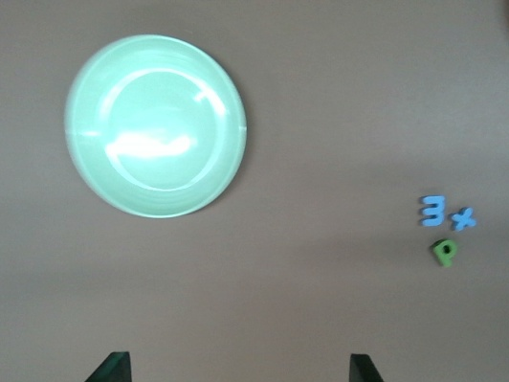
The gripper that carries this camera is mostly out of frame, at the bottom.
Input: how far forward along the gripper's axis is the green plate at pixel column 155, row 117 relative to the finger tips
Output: About 0.285 m
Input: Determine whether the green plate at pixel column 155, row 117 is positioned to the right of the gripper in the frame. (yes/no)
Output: No
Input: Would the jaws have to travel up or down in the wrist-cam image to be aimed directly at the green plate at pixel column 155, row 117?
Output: Up
